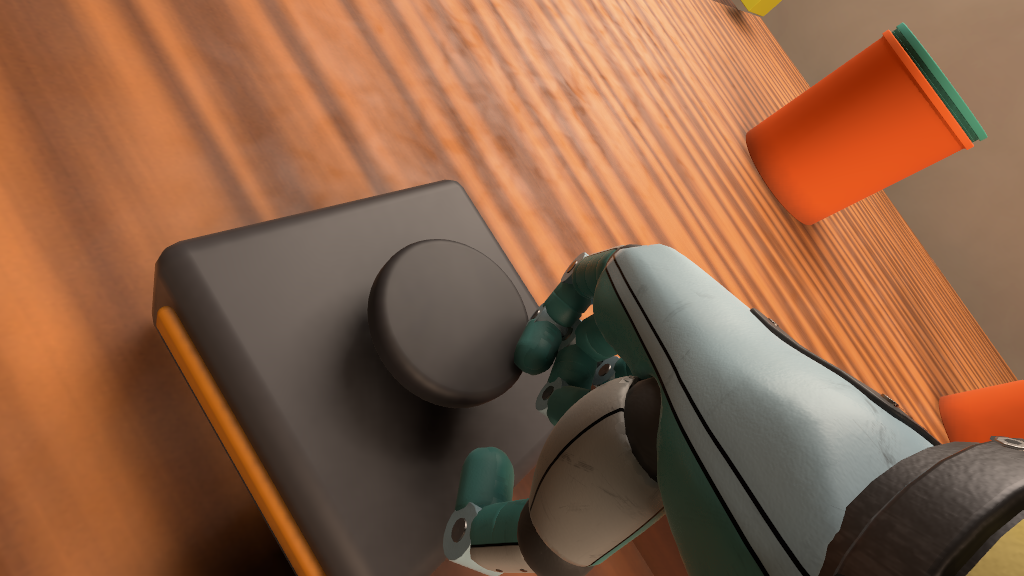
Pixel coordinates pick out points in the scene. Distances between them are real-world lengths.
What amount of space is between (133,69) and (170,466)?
0.670 ft

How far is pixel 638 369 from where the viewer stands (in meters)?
0.105

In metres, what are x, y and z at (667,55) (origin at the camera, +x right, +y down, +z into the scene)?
(0.270, -0.404, 0.799)

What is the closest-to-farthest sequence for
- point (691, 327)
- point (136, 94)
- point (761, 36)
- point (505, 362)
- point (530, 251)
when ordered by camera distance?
point (691, 327) → point (505, 362) → point (136, 94) → point (530, 251) → point (761, 36)

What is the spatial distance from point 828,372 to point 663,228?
1.494ft

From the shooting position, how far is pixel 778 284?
2.114 ft

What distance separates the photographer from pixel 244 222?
240 mm

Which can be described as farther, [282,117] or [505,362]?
[282,117]

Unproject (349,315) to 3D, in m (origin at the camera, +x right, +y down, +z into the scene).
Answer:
(-0.064, 0.011, 0.182)

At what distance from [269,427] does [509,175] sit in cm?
28.8

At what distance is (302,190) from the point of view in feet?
0.881

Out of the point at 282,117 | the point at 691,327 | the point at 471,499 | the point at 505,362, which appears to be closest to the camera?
the point at 691,327

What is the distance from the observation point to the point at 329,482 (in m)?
0.153

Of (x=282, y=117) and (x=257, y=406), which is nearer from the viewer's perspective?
(x=257, y=406)

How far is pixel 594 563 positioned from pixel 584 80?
0.554 m

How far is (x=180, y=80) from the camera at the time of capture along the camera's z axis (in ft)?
0.831

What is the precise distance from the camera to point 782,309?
61.4 cm

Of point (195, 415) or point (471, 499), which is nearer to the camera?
point (471, 499)

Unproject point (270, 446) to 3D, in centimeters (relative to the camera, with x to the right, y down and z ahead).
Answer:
(-7.9, 5.2, 15.1)

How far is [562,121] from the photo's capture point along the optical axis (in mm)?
483

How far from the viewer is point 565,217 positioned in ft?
1.352

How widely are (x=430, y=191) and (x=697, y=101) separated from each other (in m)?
0.710

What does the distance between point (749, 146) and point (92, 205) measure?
91.4 cm
